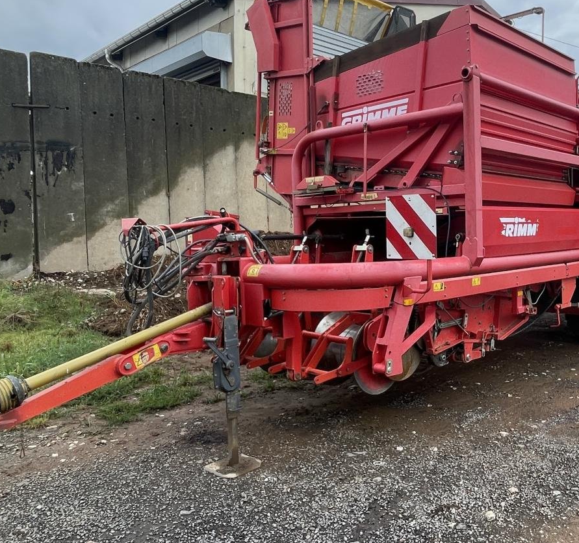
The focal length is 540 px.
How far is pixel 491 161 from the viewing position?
11.6 ft

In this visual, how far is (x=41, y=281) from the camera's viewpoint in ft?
22.6

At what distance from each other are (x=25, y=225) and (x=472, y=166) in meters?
5.83

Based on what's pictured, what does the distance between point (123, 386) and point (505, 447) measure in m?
2.89

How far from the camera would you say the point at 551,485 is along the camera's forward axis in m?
2.76

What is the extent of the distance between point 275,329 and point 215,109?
21.1 feet

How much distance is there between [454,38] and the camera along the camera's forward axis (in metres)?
3.43

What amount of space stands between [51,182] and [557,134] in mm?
6002

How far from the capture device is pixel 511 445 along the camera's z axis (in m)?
3.24

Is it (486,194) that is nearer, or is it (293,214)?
(486,194)

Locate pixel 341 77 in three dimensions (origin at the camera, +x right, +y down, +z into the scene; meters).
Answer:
(0.42, -1.58, 4.28)

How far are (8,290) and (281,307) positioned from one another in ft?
15.5

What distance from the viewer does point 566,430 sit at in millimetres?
3453

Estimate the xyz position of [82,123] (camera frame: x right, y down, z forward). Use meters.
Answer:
(-2.81, -2.02, 7.35)

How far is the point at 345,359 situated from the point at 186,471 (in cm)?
105

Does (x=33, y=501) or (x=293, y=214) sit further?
(x=293, y=214)

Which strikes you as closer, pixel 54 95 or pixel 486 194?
pixel 486 194

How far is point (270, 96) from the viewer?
16.0 feet

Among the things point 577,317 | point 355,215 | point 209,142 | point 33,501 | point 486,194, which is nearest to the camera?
point 33,501

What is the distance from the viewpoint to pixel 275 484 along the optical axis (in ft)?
9.40

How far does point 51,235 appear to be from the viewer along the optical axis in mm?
7125

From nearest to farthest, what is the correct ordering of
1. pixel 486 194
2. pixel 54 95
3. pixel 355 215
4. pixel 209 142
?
pixel 486 194 → pixel 355 215 → pixel 54 95 → pixel 209 142

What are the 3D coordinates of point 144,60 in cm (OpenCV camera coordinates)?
(-462, -674, 1698)
